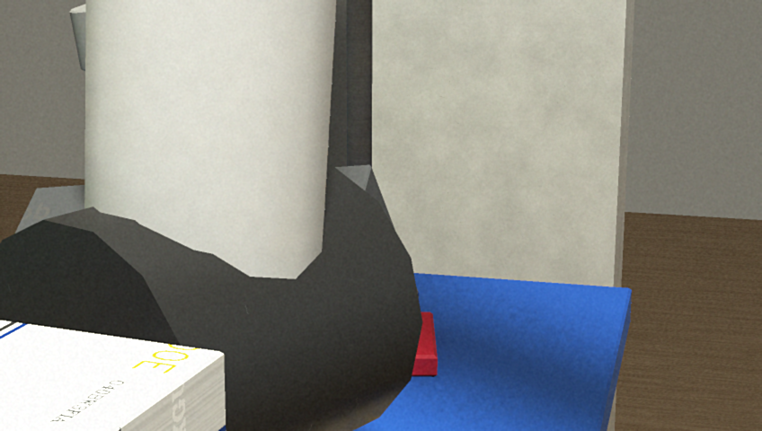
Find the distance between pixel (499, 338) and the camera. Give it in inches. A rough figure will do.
around 41 in

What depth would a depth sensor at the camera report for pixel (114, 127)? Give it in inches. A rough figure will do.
around 19 in

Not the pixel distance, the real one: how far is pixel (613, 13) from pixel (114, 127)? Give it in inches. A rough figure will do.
around 57 in

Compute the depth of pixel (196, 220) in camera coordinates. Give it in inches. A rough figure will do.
around 19 in

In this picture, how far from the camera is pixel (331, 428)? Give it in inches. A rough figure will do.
around 21 in

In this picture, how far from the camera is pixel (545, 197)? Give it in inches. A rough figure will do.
around 76 in

